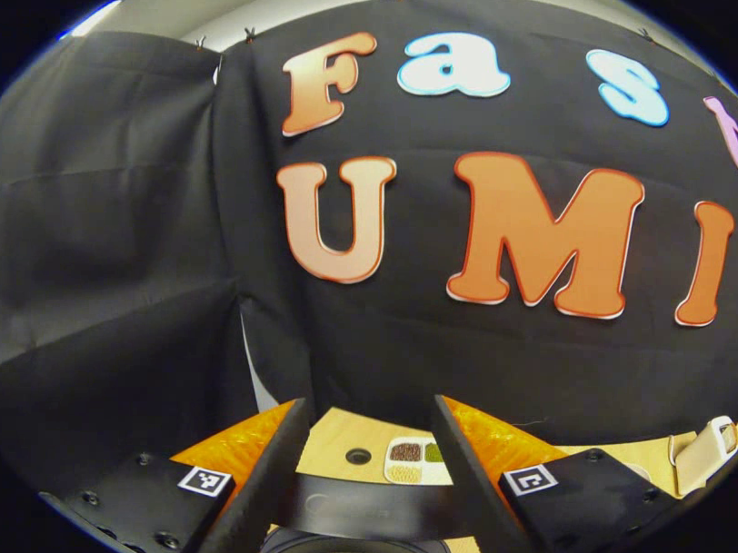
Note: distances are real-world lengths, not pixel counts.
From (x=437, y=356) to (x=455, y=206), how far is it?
1.171 ft

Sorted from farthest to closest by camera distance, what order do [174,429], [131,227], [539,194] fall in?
[174,429]
[131,227]
[539,194]

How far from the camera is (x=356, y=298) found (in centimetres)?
66.0

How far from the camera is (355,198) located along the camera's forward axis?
1.920ft

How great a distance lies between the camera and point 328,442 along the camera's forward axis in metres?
0.565

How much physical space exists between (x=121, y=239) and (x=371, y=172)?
0.613 metres

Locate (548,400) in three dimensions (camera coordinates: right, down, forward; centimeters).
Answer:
(38.5, 30.1, 48.2)

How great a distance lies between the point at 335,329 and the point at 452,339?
0.297 m

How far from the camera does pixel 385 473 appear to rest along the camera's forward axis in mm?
461

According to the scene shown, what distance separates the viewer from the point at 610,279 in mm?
384

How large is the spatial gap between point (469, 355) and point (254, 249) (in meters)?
0.649

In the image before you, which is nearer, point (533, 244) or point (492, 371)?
point (533, 244)

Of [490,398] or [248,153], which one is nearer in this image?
[490,398]

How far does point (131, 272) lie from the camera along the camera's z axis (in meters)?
0.533

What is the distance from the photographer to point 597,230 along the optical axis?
37.7cm

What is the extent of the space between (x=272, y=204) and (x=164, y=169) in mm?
338

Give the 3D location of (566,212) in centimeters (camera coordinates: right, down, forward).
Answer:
(33.3, -12.5, 39.7)

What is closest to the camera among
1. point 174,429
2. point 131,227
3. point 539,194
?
point 539,194

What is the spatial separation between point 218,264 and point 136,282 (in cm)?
27.2

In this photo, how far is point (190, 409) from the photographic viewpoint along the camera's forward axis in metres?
0.682

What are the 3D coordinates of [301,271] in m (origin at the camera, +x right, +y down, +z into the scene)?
(-0.176, -0.016, 0.740)

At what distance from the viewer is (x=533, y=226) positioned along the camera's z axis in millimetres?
435

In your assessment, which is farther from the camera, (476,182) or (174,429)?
(174,429)
